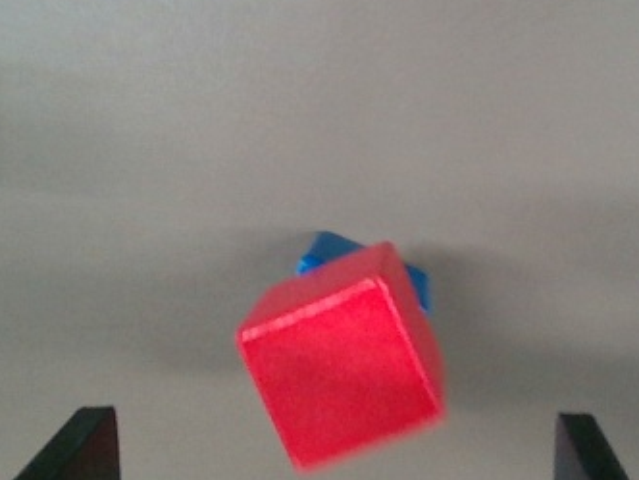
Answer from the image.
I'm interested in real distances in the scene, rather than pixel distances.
How far is the spot at (x=412, y=191) from the spot at (x=137, y=6)? Round it.
14 centimeters

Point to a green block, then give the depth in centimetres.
Not visible

